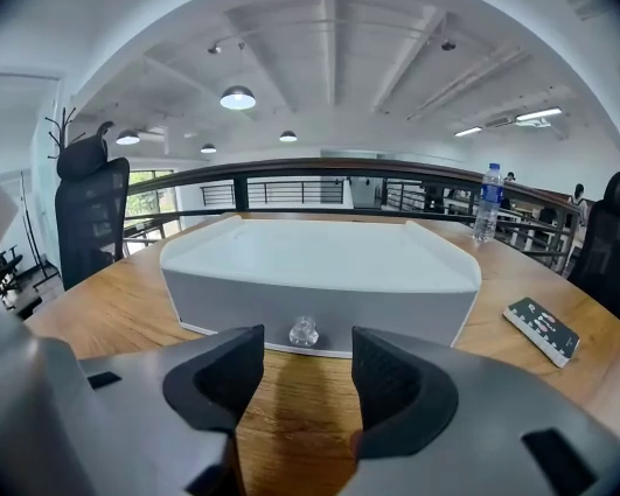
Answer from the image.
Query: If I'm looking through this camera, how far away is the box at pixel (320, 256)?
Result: 0.13 m
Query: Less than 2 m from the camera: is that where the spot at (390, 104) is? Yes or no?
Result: no
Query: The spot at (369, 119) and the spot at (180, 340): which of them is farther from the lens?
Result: the spot at (369, 119)
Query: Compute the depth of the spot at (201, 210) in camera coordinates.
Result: 0.87 m
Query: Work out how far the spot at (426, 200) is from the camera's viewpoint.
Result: 3.49 m
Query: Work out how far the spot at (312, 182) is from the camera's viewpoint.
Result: 5.81 m
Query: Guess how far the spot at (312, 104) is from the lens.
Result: 4.56 m
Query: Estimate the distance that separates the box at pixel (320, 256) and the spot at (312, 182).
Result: 6.11 m
